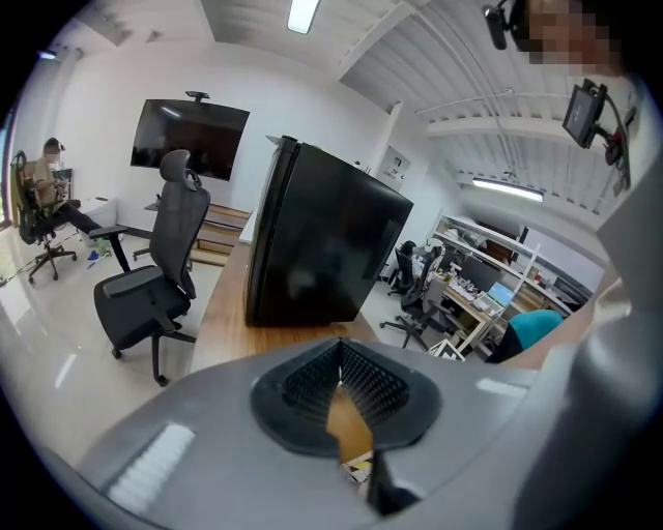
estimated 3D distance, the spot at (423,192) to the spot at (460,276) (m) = 1.60
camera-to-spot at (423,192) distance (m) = 2.44
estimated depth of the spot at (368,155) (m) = 1.87
